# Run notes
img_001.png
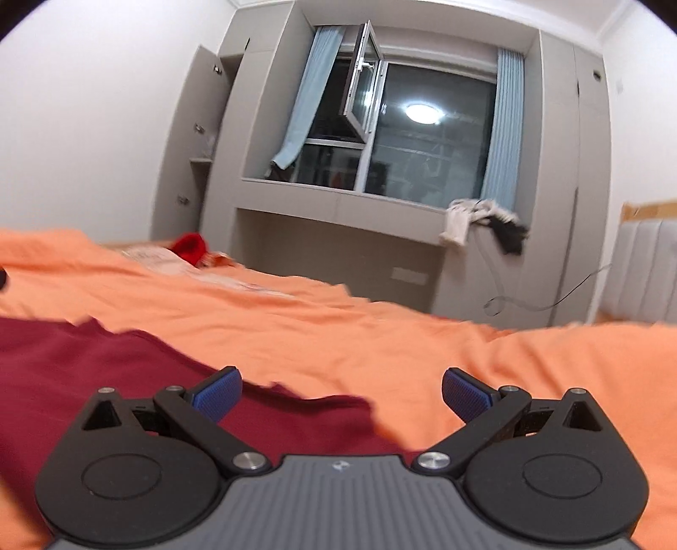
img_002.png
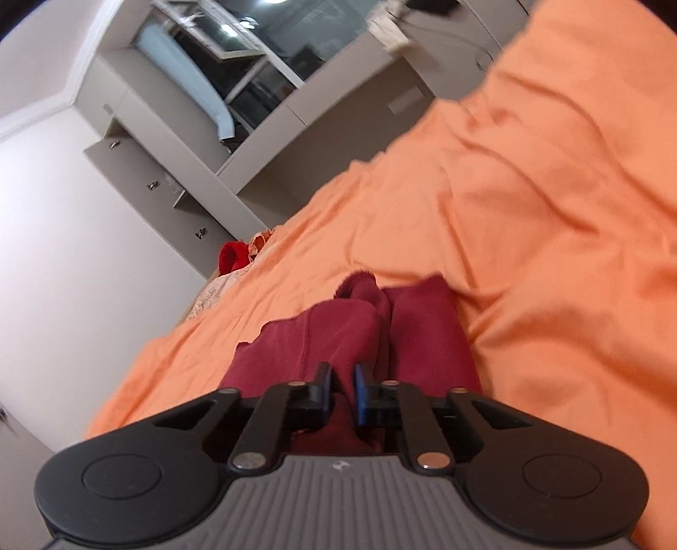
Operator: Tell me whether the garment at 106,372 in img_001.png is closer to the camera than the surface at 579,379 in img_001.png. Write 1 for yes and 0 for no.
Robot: 1
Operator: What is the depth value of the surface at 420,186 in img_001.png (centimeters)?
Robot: From where the picture was taken, the surface at 420,186 in img_001.png is about 255 cm away.
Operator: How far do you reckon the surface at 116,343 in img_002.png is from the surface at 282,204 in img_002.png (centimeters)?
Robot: Measured point to point, the surface at 116,343 in img_002.png and the surface at 282,204 in img_002.png are 158 cm apart.
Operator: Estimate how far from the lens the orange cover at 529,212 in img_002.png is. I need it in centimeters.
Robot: The distance from the camera to the orange cover at 529,212 in img_002.png is 19 cm.
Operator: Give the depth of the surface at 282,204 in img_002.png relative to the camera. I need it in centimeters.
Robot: The camera is separated from the surface at 282,204 in img_002.png by 235 cm.
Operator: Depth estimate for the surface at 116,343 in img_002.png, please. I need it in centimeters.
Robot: From where the picture was taken, the surface at 116,343 in img_002.png is about 155 cm away.
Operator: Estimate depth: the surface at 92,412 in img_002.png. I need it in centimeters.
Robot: From the lens, the surface at 92,412 in img_002.png is about 127 cm away.
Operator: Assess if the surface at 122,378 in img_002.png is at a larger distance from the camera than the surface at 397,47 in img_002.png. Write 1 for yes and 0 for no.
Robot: 1
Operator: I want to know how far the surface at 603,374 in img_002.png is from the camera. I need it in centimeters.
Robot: The surface at 603,374 in img_002.png lies at roughly 11 cm from the camera.
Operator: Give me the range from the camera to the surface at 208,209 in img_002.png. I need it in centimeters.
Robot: In camera coordinates, the surface at 208,209 in img_002.png has a depth of 210 cm.
